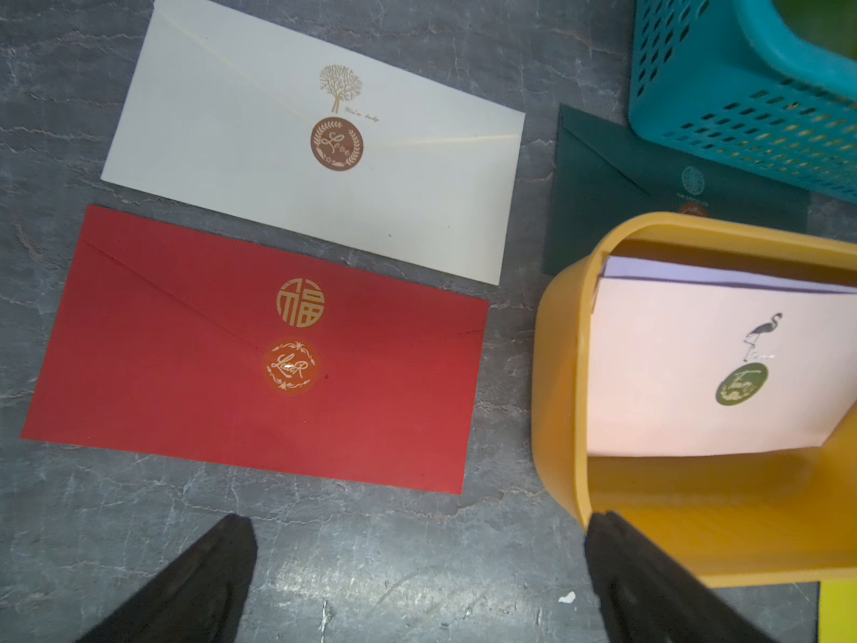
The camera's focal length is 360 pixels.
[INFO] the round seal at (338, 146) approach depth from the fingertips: 0.170 metres
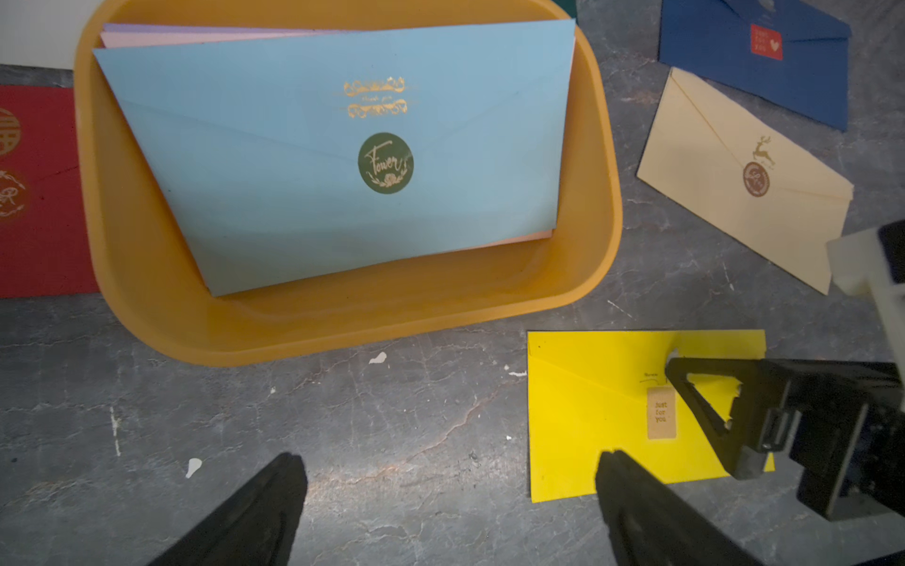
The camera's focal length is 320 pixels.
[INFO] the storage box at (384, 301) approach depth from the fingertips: 0.118 metres
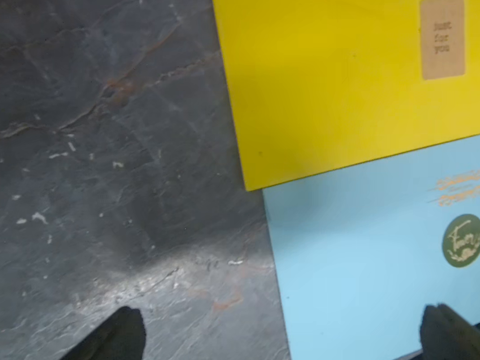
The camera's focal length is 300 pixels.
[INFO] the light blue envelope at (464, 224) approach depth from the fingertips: 0.074 metres
